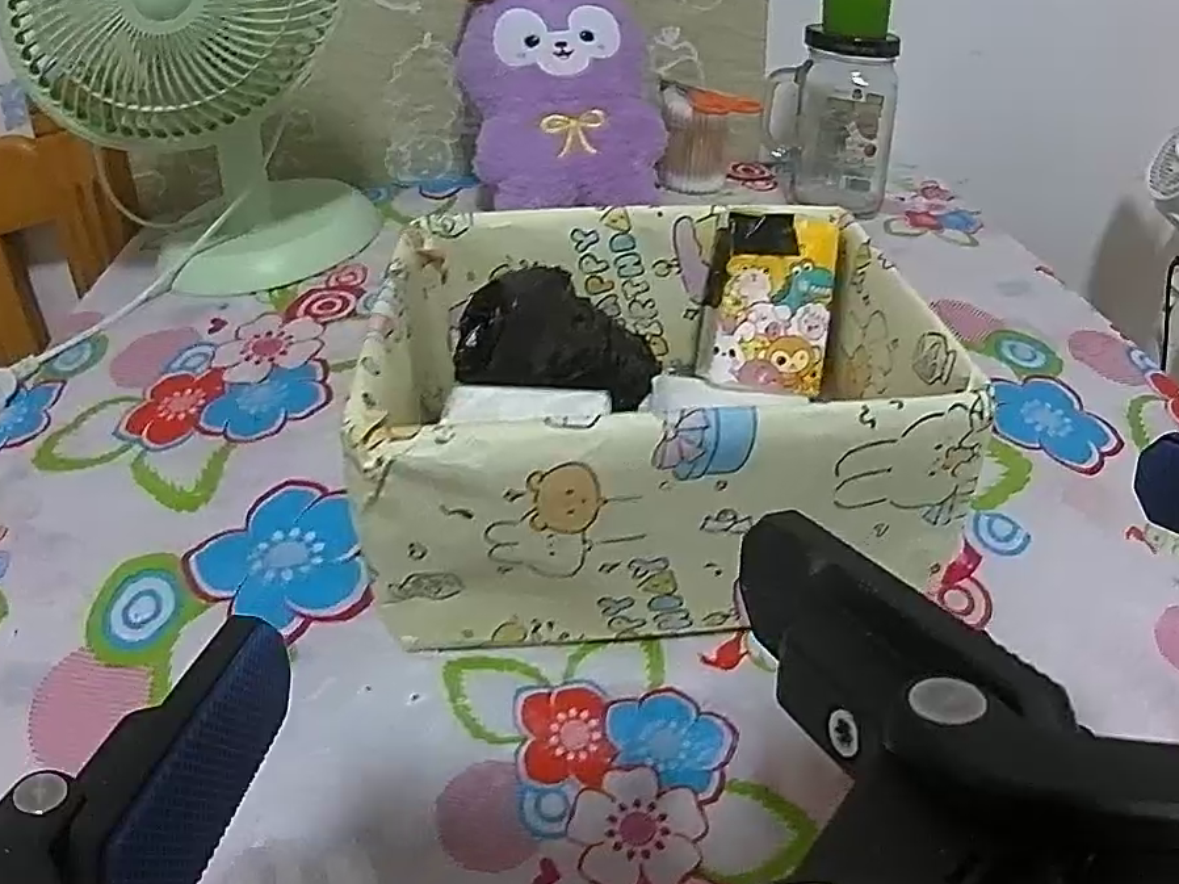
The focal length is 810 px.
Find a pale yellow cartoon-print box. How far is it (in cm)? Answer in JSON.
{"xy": [672, 532], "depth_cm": 23.8}
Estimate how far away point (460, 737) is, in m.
0.243
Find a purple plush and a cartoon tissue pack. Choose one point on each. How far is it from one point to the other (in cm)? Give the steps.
Purple plush: at (561, 99), depth: about 53.2 cm
Cartoon tissue pack: at (771, 309), depth: about 32.9 cm
Difference across the image: about 19.6 cm
Depth difference = 53.2 - 32.9 = 20.3 cm
Total distance = sqrt(difference across the image^2 + depth difference^2) = sqrt(19.6^2 + 20.3^2) = 28.2 cm
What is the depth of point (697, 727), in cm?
24.5
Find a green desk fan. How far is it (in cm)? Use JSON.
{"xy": [173, 33], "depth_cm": 36.5}
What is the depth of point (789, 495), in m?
0.235
